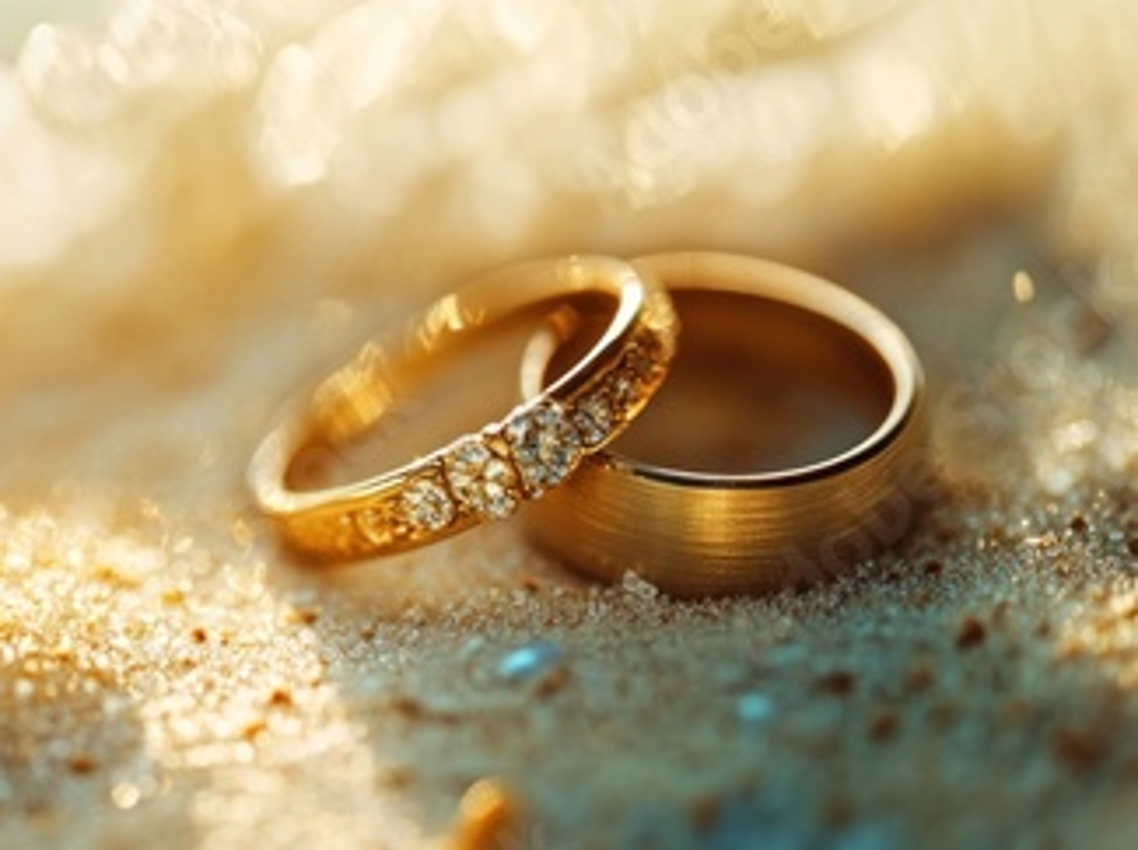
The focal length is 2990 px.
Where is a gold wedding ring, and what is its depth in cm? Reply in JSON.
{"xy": [488, 449], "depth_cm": 13.2}
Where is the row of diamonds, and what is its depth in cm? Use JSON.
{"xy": [516, 456], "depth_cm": 13.2}
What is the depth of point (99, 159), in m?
0.15
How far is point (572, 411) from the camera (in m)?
0.13
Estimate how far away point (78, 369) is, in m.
0.14
